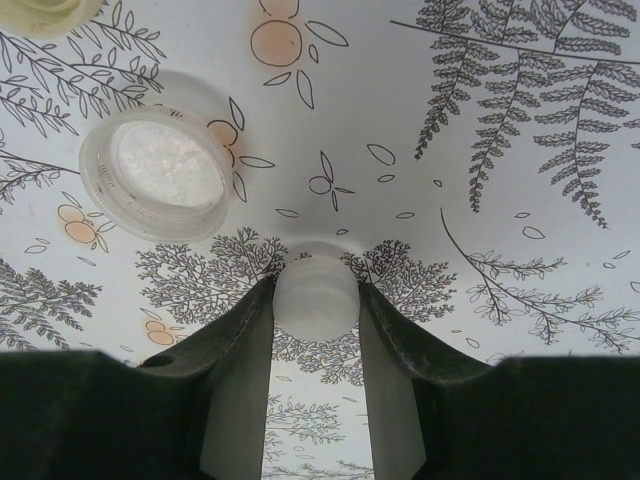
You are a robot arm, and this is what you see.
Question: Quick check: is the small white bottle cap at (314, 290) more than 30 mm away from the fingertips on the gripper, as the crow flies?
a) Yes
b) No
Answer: b) No

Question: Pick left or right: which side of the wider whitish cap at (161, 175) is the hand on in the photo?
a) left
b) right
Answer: b) right

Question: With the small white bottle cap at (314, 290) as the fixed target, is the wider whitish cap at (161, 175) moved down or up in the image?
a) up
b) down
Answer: b) down

